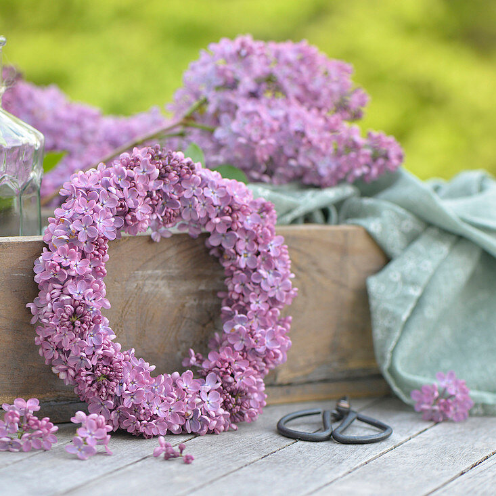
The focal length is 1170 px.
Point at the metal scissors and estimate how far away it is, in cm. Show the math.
Position in the image: (337, 431)
Opposite edges: (277, 423), (390, 428)
Size in the image = sqrt((390 - 277)**2 + (428 - 423)**2) = 113 px
Real size ~ 8.1 cm
Depth = focal length * real size / size in the image = 1170 * 8.1 / 113 = 83.9 cm
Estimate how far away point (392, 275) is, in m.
0.920
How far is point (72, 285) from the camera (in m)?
0.769
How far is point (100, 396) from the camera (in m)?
0.791
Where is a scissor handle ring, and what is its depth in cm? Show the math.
Position in the image: (360, 438)
Opposite edges: (333, 430), (390, 430)
Size in the image = 390 - 333 = 57 px
Real size ~ 4.1 cm
Depth = focal length * real size / size in the image = 1170 * 4.1 / 57 = 84.2 cm
